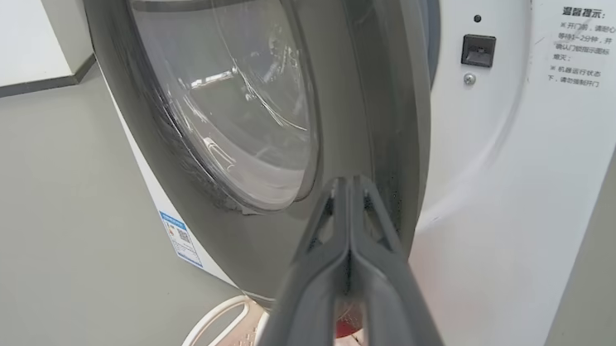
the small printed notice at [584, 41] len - 48mm.
